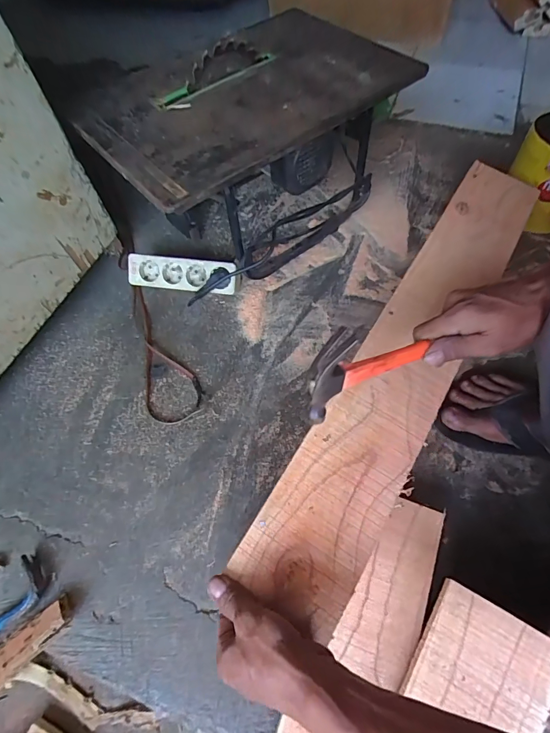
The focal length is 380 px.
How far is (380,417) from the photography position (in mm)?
454

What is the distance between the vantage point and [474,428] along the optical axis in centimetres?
54.8

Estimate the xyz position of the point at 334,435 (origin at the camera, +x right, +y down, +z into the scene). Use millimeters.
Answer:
(69, 80, 440)

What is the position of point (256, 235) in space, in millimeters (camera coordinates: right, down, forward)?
(-36, -266, 784)

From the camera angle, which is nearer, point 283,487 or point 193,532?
point 283,487

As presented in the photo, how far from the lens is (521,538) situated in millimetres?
495

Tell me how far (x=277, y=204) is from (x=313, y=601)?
0.741m

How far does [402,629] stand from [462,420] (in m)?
0.282

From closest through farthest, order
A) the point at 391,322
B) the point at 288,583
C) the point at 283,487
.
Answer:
the point at 288,583 → the point at 283,487 → the point at 391,322

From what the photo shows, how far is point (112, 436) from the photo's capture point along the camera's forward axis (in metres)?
0.591

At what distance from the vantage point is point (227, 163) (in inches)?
20.20

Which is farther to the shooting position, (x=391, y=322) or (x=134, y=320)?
(x=134, y=320)

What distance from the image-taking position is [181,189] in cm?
48.7

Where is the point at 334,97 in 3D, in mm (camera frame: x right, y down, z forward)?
(92, -412, 592)

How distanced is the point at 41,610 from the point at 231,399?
36.4 centimetres

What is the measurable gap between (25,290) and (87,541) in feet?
1.240

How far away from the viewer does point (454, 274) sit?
552 millimetres

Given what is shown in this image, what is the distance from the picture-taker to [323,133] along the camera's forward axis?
22.19 inches

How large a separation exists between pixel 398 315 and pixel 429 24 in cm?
116.5

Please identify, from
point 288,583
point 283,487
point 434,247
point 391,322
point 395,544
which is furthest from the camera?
point 434,247

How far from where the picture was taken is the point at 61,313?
0.694m

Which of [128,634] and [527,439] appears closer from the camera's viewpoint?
[128,634]

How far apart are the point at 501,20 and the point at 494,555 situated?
152.7 centimetres
